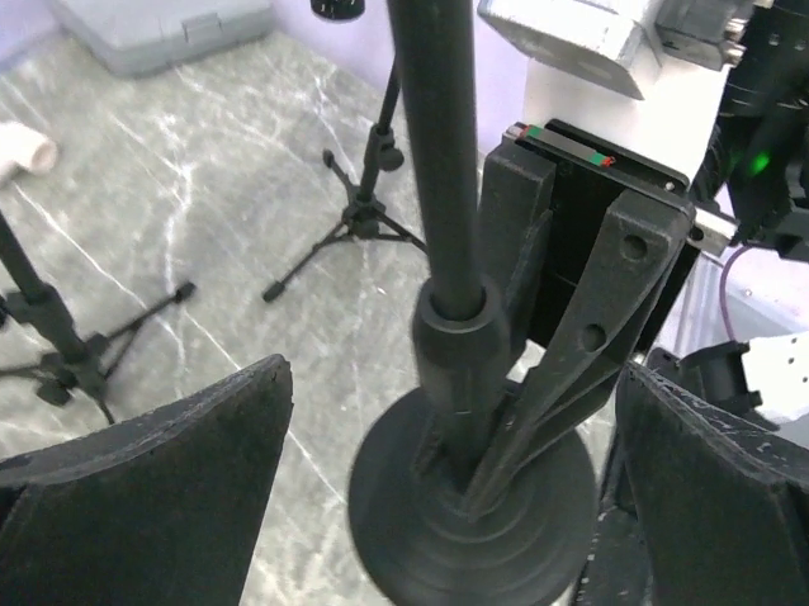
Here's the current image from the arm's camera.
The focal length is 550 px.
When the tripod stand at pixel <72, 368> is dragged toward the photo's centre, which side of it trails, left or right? left
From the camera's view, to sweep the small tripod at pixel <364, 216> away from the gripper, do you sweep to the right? no
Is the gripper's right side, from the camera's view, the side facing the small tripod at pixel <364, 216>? no
